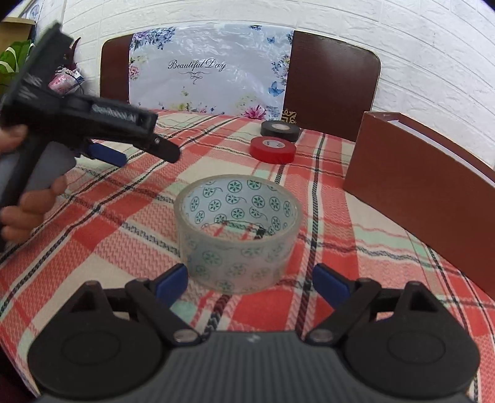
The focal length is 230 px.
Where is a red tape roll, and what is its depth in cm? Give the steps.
Location: (272, 150)
Edge pixels: (250, 145), (294, 155)
Size in the image = sqrt((294 - 250)^2 + (155 - 145)^2) = 45 px
Actual size ≈ 6.8 cm
Depth = focal length * actual size / size in the image = 230 * 6.8 / 45 = 34.8 cm
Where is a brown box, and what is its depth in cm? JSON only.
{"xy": [410, 172], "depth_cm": 20.5}
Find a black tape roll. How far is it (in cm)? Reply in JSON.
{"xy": [289, 132], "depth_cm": 40.8}
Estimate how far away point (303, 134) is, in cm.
45.3
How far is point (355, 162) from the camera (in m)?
0.258
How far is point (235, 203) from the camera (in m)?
0.181
